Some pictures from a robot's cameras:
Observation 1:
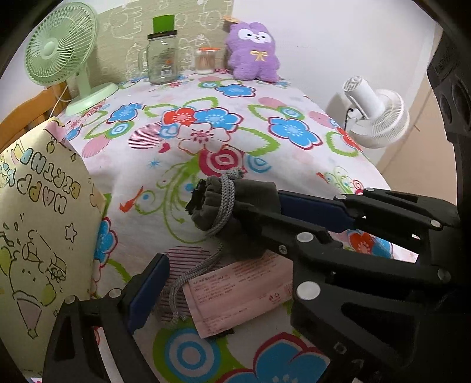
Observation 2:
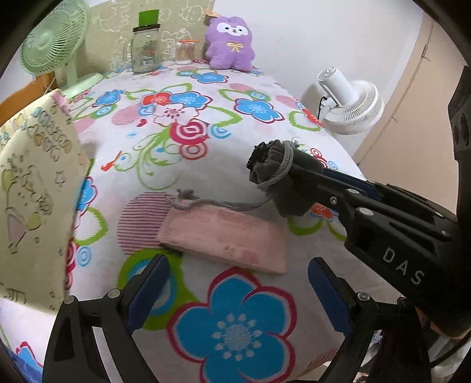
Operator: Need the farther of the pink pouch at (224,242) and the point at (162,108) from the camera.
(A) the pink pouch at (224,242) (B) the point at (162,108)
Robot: B
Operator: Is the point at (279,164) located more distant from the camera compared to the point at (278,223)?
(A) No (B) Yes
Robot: A
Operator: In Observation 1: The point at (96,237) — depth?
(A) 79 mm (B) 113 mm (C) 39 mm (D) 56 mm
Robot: B
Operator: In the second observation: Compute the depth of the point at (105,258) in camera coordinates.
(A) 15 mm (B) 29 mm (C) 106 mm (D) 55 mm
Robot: C
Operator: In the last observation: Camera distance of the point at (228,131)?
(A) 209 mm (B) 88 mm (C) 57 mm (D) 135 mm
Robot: A
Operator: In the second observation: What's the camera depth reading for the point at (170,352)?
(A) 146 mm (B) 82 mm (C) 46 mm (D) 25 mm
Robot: B
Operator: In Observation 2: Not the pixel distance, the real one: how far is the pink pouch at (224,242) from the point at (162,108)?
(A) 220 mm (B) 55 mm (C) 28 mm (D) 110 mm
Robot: A
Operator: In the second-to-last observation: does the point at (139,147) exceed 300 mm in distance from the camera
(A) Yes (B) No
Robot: B
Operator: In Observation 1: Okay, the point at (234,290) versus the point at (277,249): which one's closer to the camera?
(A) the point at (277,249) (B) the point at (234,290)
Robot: A
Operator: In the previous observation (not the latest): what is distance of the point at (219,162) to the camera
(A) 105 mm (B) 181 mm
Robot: B
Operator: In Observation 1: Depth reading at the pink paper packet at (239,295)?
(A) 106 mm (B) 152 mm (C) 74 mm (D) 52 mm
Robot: A
